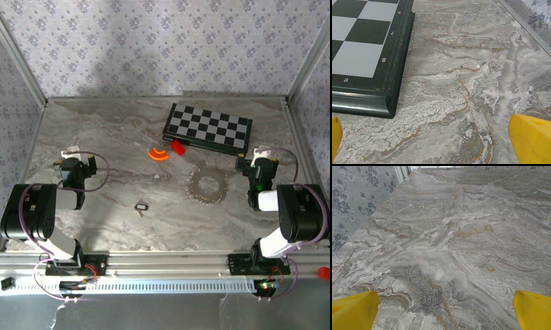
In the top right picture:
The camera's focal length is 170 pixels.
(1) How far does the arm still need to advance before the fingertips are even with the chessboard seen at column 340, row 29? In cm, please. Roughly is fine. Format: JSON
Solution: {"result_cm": 11}
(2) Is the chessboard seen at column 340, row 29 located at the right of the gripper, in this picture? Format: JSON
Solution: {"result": false}
